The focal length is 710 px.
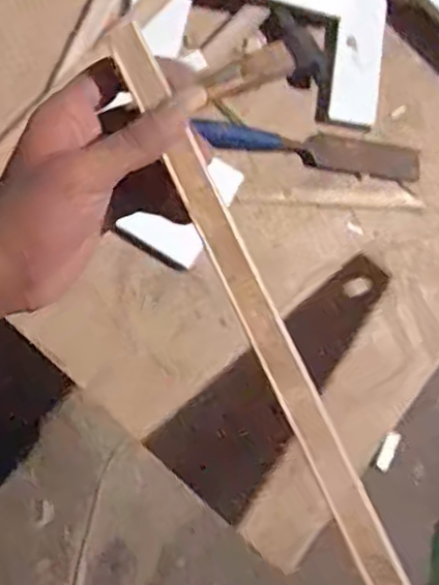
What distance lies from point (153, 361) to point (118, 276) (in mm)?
87

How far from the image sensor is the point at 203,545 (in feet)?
2.168

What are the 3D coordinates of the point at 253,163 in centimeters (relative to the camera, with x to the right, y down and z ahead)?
(3.4, -12.9, 71.2)

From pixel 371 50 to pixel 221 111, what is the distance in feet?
0.555

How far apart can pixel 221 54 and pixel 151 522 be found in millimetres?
453

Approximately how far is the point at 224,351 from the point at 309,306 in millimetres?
96

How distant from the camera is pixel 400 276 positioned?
711 millimetres

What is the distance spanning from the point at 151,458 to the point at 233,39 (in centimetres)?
42.0

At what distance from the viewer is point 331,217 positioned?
2.357ft

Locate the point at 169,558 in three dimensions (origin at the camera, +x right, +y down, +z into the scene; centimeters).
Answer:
(-4.6, 22.6, 65.8)

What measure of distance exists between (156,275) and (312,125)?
221 millimetres

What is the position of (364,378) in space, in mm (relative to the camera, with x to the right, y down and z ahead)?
(130, 75, 690)

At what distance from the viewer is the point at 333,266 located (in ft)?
2.345

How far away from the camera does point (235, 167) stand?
0.705 m

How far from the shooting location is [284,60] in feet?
2.352

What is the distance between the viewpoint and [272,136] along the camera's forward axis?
0.718 meters

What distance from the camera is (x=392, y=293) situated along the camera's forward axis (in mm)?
706

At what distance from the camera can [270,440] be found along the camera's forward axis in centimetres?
68.2
